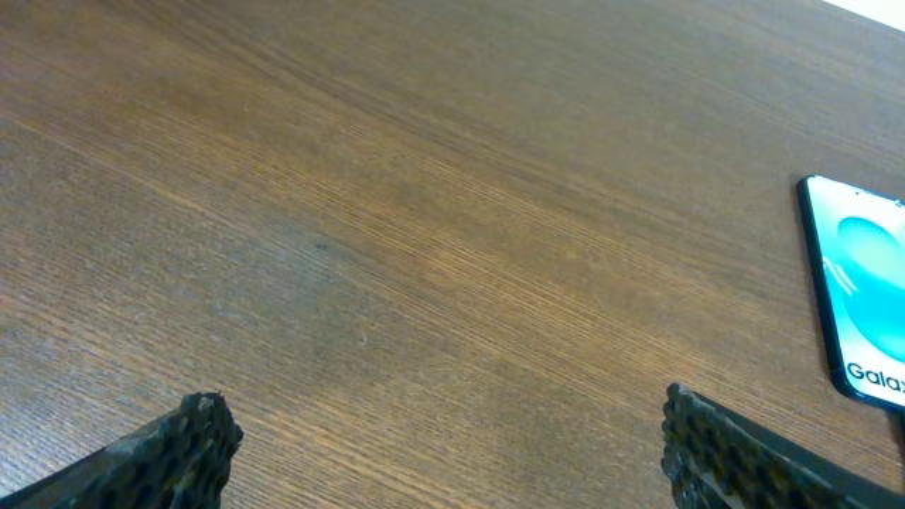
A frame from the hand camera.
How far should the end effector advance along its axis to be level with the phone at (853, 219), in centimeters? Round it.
Around 20 centimeters
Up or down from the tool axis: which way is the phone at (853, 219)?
Down
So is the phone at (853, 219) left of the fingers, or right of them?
Right
